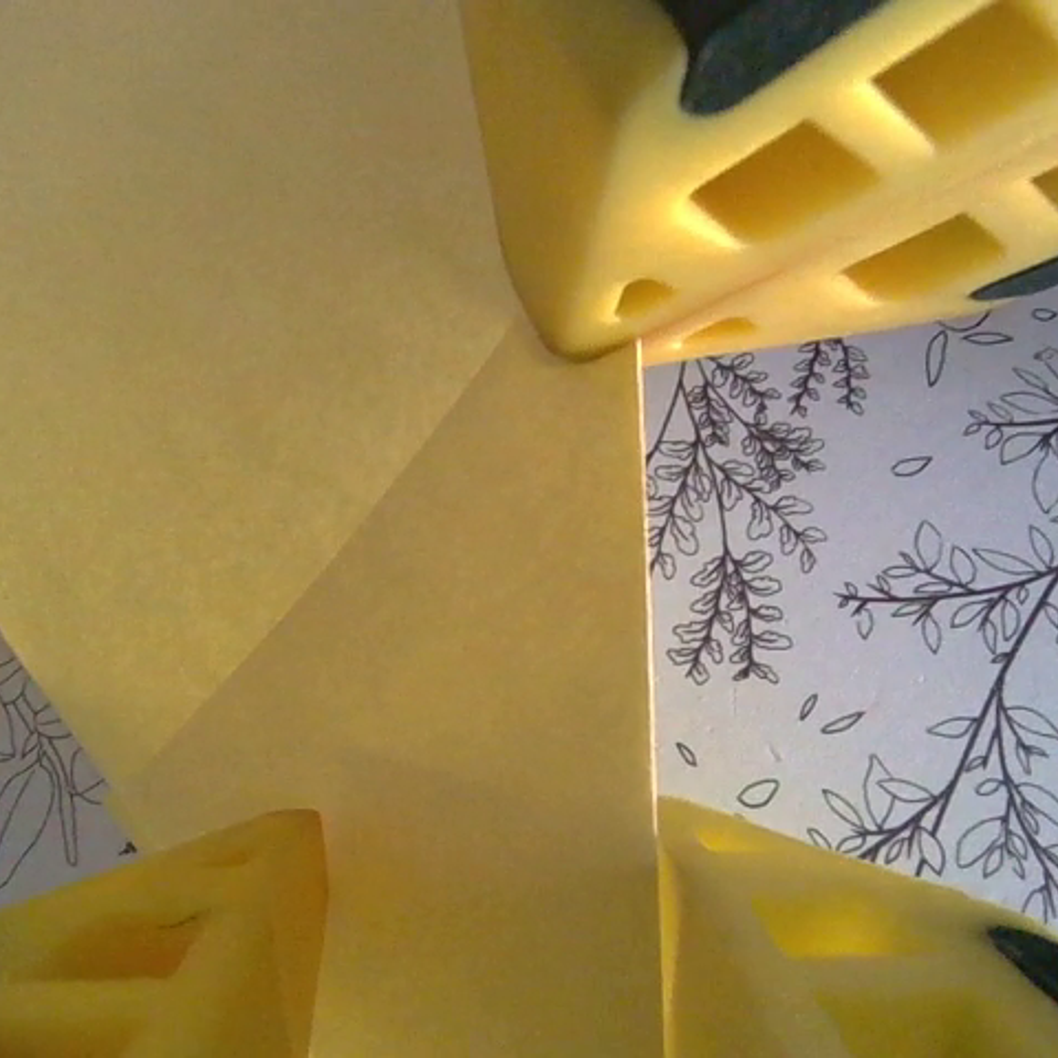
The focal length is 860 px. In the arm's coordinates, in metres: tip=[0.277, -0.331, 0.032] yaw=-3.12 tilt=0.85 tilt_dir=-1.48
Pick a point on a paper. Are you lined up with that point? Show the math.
Paper: pixel (188, 333)
Going straight down, the gripper lands at: (475, 844)
Offset right in the picture ~ -0.035 m
Offset up in the picture ~ 0.061 m
Picture right, in the arm's axes = (cos(yaw), sin(yaw)) = (cos(-3.12), sin(-3.12)) = (-1.000, -0.022)
Picture up, in the arm's axes = (-sin(yaw), cos(yaw)) = (0.022, -1.000)
Move = offset right * picture right + offset up * picture up = -0.035 * (-1.000, -0.022) + 0.061 * (0.022, -1.000) = (0.036, -0.060) m
New position = tip + move = (0.277, -0.331) + (0.036, -0.060) = (0.313, -0.391) m
Distance to move = sqrt(0.036**2 + (-0.060)**2) = 0.070 m
Lined up (within 0.02 m)? 0.070 >= 0.02, so no
